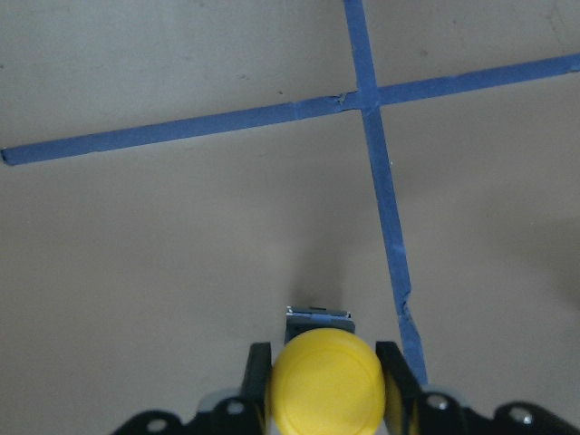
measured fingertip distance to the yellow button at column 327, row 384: 1.5cm
